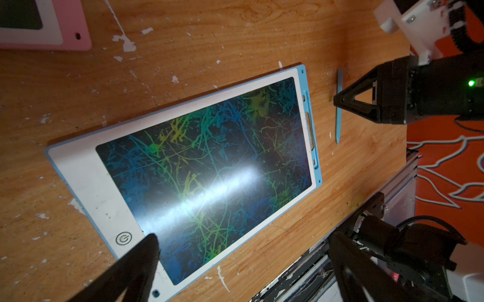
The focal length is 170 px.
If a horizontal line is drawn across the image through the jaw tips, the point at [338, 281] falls below it.
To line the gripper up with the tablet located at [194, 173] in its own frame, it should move 5.5 cm left and 2.2 cm down.
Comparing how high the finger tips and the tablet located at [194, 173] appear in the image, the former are lower.
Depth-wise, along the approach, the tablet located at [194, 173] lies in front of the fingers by 9.4 cm.
